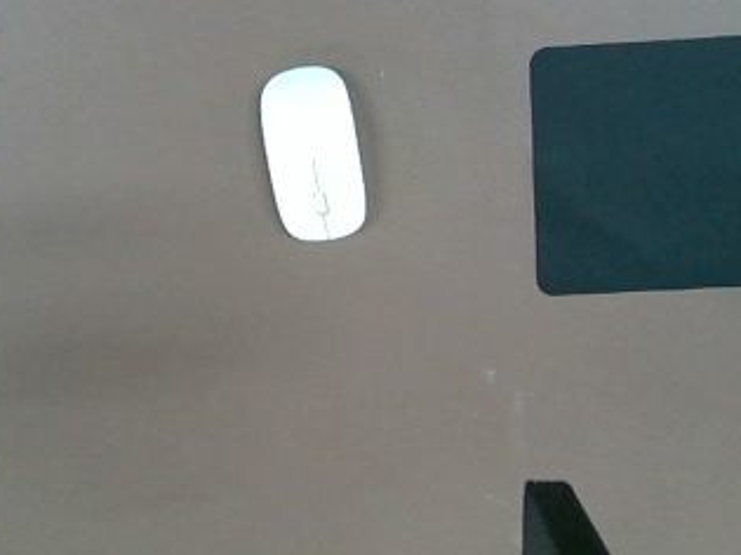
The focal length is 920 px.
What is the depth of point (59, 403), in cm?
63.3
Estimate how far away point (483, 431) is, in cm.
61.9
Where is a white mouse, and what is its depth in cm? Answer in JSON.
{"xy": [304, 99], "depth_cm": 58.4}
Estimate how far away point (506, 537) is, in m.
0.630
